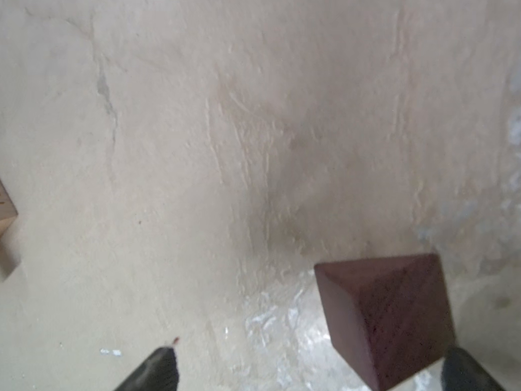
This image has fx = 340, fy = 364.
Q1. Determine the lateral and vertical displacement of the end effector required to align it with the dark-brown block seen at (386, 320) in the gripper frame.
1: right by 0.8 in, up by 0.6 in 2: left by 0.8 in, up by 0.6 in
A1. 1

